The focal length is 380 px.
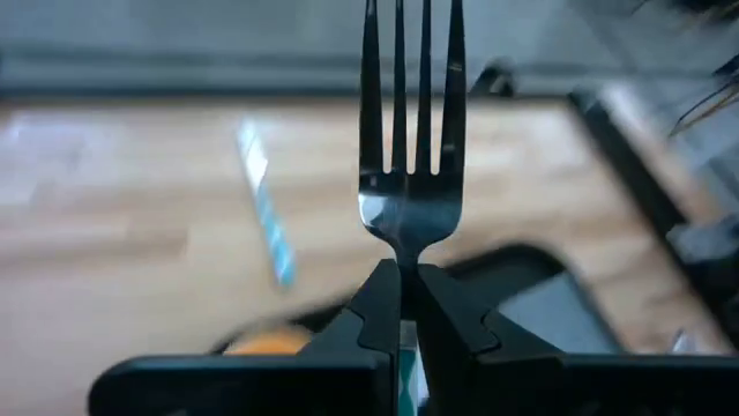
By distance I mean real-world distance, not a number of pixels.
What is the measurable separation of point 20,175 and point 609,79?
2.934 meters

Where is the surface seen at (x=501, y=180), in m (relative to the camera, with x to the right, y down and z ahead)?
(0.186, -0.044, 0.541)

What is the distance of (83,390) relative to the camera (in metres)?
0.301

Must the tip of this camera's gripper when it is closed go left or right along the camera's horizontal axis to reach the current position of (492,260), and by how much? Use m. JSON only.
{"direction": "right", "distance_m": 0.136}

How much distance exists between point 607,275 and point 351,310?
536mm

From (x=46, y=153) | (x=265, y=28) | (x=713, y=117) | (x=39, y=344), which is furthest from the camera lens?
(x=713, y=117)

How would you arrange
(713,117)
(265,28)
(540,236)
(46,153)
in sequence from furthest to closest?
(713,117) > (265,28) > (540,236) > (46,153)

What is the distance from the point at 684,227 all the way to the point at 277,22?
1709 millimetres

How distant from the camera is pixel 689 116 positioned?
8.027 feet

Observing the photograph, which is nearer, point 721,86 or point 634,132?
point 634,132

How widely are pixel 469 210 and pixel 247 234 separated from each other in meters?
0.281

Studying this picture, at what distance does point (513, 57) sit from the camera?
2.292 meters

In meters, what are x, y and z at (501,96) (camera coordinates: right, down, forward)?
(0.217, -0.194, 0.628)

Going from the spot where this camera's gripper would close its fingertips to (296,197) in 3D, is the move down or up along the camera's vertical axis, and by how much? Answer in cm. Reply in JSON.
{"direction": "up", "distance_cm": 3.6}

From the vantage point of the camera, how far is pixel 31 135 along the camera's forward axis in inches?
15.71

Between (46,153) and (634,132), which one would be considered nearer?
(46,153)

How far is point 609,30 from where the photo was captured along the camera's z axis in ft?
9.179

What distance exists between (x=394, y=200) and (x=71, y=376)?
349 mm

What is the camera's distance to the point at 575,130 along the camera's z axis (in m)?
0.647

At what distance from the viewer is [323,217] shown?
0.438 metres

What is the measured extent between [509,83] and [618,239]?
0.297 metres

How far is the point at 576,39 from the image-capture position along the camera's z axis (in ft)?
8.525

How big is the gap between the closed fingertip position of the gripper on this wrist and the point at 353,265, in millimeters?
311

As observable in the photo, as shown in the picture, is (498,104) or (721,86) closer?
(498,104)

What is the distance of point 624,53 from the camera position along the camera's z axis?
2664 millimetres

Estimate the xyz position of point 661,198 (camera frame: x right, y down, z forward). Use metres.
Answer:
(0.466, -0.021, 0.598)

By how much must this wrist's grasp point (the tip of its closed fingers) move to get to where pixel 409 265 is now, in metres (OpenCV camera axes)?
(0.000, -0.004, -0.008)
